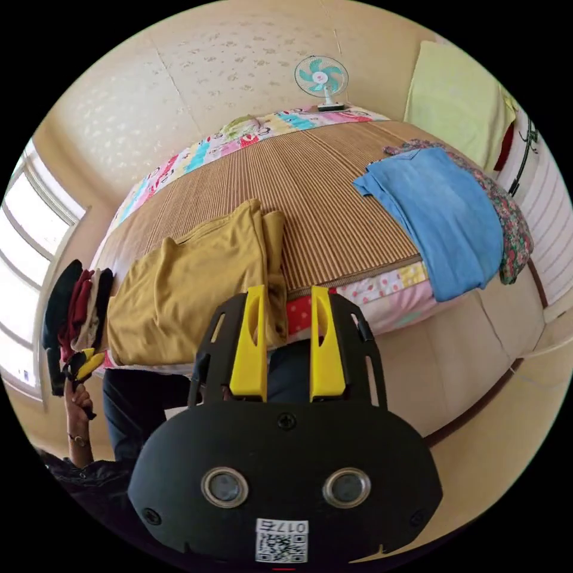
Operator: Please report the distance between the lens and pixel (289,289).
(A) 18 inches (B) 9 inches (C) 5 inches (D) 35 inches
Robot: B
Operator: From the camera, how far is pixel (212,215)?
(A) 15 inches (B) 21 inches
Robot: A
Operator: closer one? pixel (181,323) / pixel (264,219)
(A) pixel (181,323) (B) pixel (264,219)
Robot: A
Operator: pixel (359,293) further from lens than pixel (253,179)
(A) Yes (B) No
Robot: B
